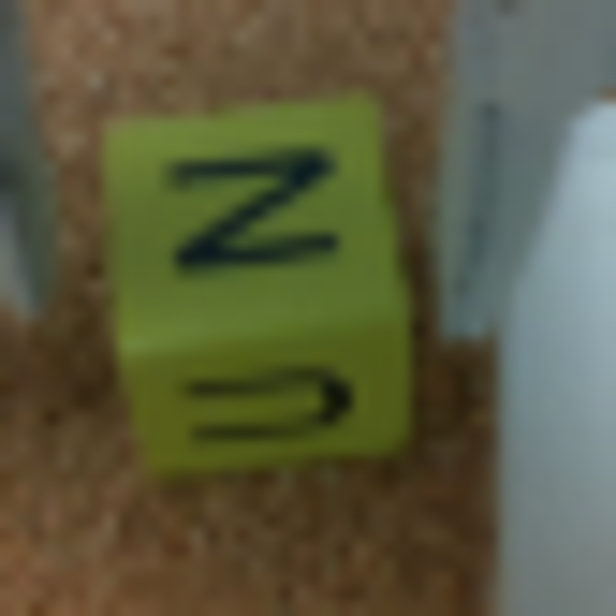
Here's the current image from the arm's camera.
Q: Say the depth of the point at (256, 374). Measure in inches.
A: 7.4 in.
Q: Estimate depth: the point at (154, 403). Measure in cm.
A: 19.1 cm.
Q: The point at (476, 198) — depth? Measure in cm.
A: 16.9 cm.
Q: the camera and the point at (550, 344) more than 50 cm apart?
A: No.
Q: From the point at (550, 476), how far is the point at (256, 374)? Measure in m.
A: 0.155 m.
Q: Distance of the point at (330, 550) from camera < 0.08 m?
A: No.
